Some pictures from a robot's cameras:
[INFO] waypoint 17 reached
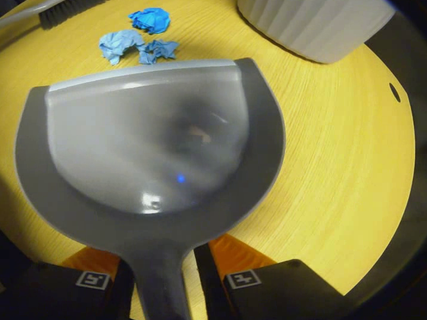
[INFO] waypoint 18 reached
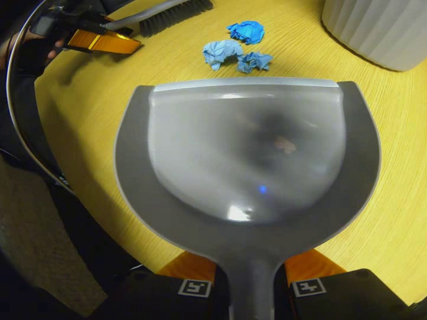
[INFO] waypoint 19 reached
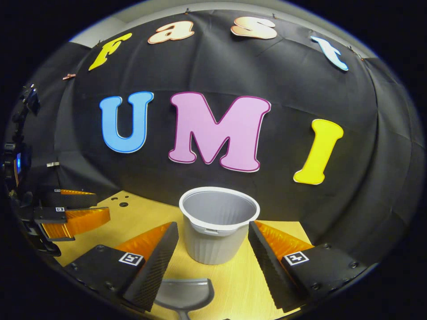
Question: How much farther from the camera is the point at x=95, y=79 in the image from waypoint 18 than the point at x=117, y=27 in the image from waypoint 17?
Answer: 98mm.

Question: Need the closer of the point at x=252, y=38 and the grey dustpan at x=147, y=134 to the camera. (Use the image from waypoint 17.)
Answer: The grey dustpan at x=147, y=134.

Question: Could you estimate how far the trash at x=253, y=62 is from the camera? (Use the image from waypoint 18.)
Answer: Around 213mm.

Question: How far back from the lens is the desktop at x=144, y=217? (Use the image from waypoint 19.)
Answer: Around 574mm.

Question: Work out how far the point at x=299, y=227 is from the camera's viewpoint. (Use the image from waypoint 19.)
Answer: Around 573mm.

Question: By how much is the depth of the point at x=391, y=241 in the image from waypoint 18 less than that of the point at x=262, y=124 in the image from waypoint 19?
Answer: 321mm.

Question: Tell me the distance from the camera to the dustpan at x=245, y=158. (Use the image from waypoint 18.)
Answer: Around 168mm.

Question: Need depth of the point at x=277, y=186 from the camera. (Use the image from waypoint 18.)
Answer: Around 158mm.

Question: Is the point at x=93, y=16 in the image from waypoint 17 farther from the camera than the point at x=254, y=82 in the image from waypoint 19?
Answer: No.

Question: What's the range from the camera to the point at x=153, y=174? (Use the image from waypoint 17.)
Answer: Around 147mm.

